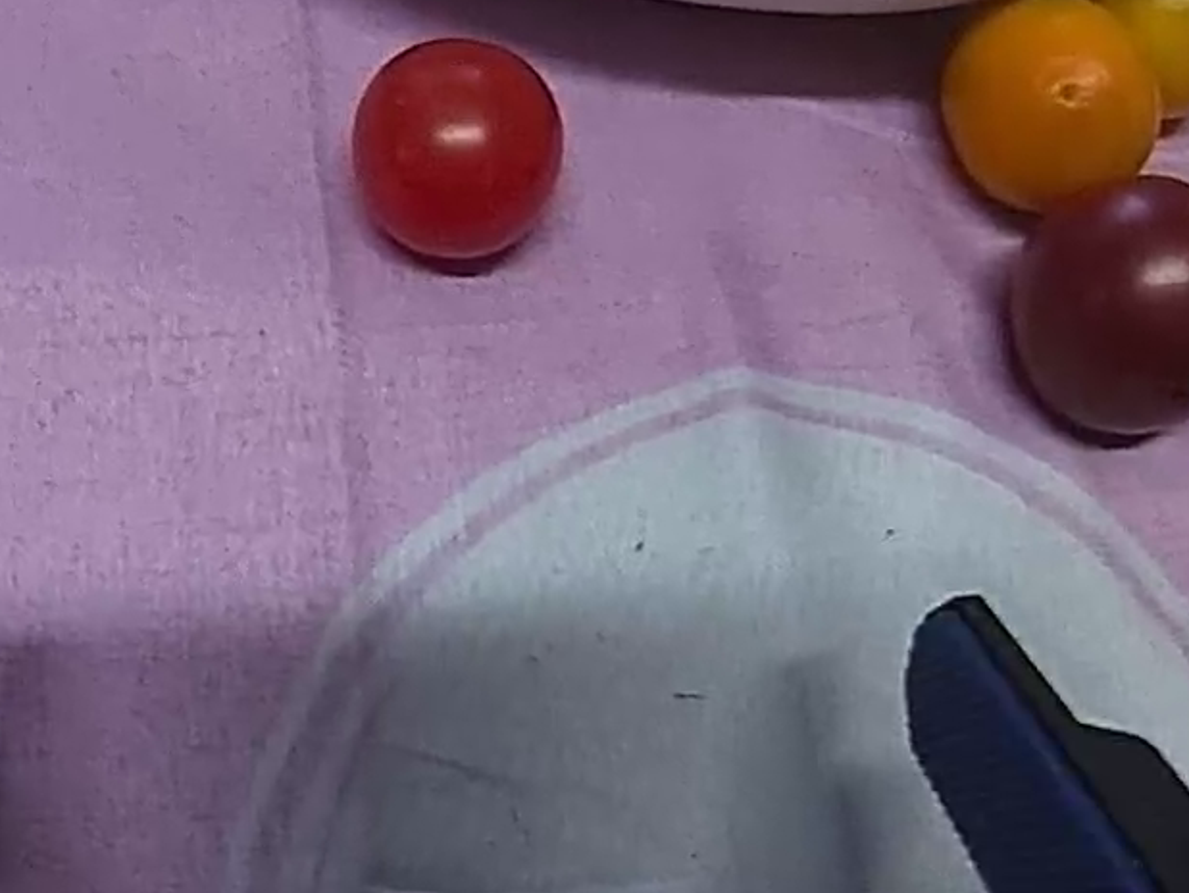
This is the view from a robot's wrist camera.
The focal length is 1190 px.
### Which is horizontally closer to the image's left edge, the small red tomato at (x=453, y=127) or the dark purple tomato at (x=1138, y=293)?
The small red tomato

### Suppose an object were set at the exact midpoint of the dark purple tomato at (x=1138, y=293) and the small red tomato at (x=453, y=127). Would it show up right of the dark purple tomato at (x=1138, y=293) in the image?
No

